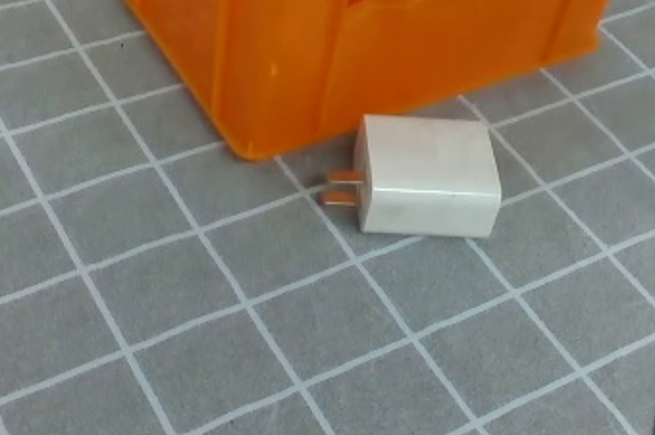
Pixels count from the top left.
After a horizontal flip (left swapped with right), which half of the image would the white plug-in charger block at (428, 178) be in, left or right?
left
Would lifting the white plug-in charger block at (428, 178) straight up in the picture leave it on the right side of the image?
yes
